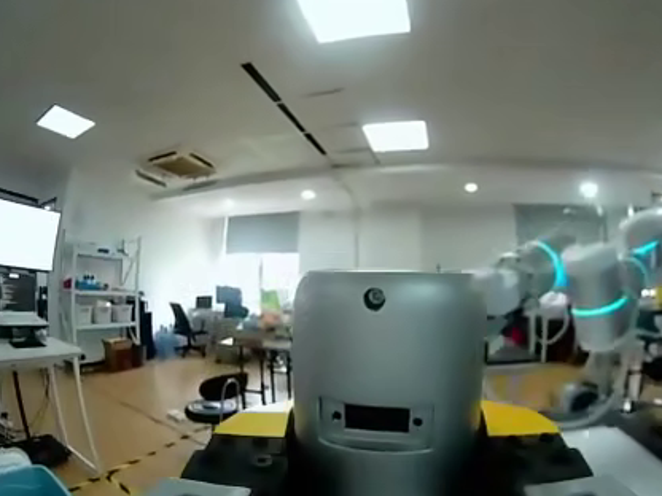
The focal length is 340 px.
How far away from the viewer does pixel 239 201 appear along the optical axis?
5042 millimetres

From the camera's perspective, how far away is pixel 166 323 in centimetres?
487.4

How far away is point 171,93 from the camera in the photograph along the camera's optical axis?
237.1 cm

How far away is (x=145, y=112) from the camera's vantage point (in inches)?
101.37

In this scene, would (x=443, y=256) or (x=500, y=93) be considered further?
(x=443, y=256)

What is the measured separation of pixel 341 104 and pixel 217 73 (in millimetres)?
1087

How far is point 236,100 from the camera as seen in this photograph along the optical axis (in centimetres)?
260.2

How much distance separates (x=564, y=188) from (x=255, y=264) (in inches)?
188.23

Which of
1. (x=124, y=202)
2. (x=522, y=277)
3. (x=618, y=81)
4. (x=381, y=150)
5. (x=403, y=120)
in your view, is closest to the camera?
(x=522, y=277)

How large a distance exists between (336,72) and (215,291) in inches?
172.11

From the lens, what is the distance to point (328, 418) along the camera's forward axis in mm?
73

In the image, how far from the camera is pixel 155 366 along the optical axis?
3.884 m

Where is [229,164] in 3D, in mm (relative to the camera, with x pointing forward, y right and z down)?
(4001, -1284, -1030)

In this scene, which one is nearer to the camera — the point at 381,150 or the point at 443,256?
the point at 381,150

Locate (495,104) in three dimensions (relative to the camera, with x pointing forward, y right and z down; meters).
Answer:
(2.433, 1.344, -1.254)

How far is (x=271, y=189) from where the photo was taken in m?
4.641

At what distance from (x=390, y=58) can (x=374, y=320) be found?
2.431 meters

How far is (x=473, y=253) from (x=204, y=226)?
4.498 m

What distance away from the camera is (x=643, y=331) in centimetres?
154.5

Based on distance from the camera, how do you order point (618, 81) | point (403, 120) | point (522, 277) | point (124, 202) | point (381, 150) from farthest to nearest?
1. point (124, 202)
2. point (381, 150)
3. point (403, 120)
4. point (618, 81)
5. point (522, 277)

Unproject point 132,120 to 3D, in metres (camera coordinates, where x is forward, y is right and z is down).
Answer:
(2.668, -1.952, -1.208)

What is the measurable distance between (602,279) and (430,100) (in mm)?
2536
